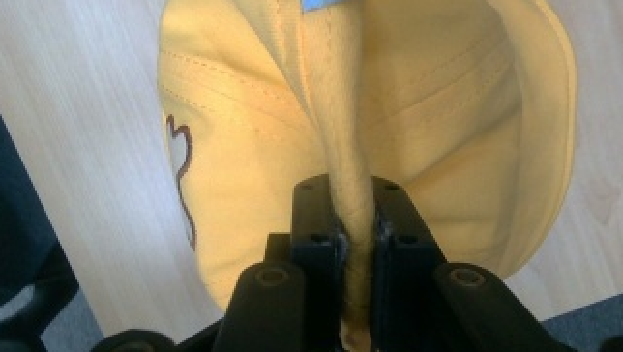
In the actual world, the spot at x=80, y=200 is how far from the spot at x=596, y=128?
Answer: Roughly 40.7 centimeters in a straight line.
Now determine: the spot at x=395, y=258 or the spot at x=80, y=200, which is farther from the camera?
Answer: Farther: the spot at x=80, y=200
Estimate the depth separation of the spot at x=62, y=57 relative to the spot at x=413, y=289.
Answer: Looks like 23.1 centimeters.
